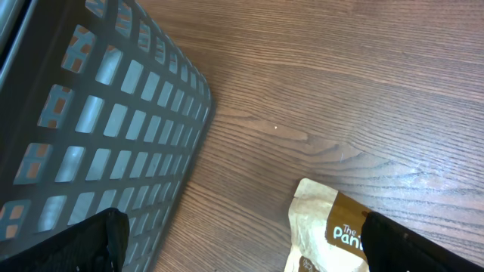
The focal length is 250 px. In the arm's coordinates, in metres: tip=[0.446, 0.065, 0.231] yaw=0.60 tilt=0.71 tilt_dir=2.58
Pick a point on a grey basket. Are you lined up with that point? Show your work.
Grey basket: at (108, 105)
Going straight down, the gripper lands at: (297, 195)
Error right in the image: about -0.114 m
Error up in the image: about 0.069 m
Image right, in the arm's axes = (cos(yaw), sin(yaw)) = (cos(0.60), sin(0.60)) = (0.825, 0.565)
Image up, in the arm's axes = (-sin(yaw), cos(yaw)) = (-0.565, 0.825)
Move = error right * image right + error up * image up = -0.114 * (0.825, 0.565) + 0.069 * (-0.565, 0.825) = (-0.133, -0.007) m
New position = tip + move = (0.446, 0.065) + (-0.133, -0.007) = (0.313, 0.058) m
Distance to move = sqrt((-0.133)^2 + (-0.007)^2) = 0.133 m
Lined up (within 0.02 m)? 0.133 >= 0.02, so no
